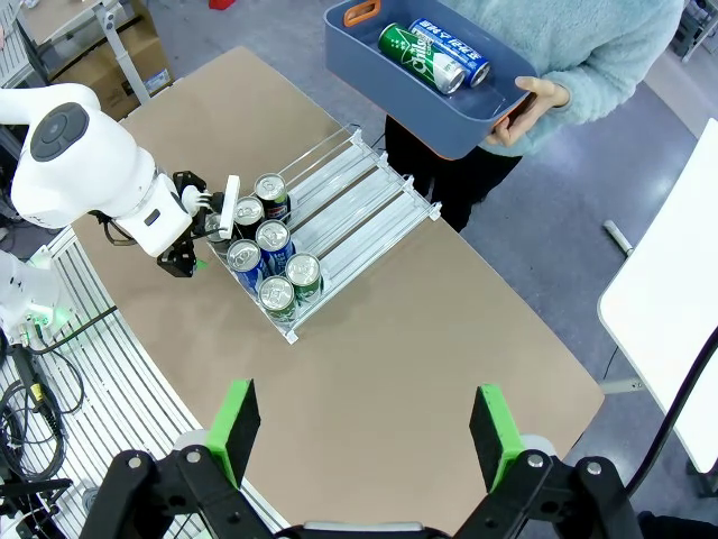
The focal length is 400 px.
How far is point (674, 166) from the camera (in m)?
2.032
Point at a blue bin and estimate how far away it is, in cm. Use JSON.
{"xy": [452, 122], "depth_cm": 50.1}
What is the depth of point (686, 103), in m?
2.215
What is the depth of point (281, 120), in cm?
82.5
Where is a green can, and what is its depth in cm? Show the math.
Position in the image: (303, 266)
Opposite edges: (290, 281), (320, 274)
Size in the image = sqrt((320 - 290)^2 + (281 - 274)^2) = 31 px
True size ≈ 4.6 cm
Depth = focal length * true size / size in the image = 400 * 4.6 / 31 = 59.4 cm
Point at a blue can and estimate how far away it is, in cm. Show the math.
Position in the image: (275, 244)
Opposite edges: (261, 253), (291, 240)
Size in the image = sqrt((291 - 261)^2 + (253 - 240)^2) = 33 px
True size ≈ 4.9 cm
Depth = focal length * true size / size in the image = 400 * 4.9 / 33 = 59.4 cm
